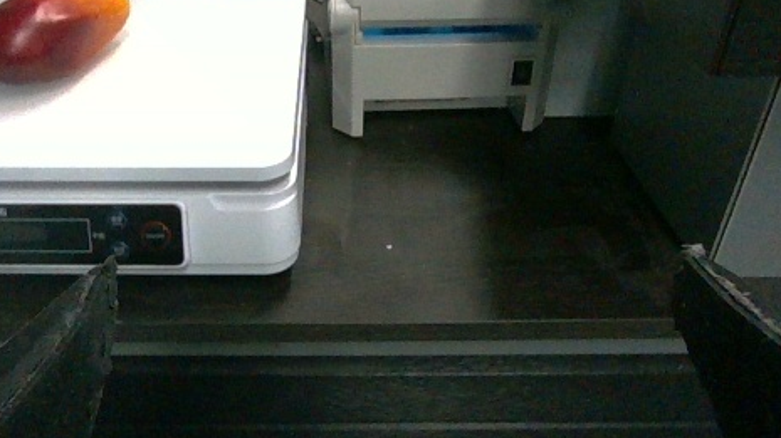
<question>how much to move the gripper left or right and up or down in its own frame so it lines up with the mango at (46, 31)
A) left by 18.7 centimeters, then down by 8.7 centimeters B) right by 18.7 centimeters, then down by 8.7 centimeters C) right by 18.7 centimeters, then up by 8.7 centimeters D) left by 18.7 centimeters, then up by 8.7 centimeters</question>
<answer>A</answer>
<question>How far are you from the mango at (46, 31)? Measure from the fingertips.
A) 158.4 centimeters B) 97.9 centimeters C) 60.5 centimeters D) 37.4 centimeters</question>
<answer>D</answer>
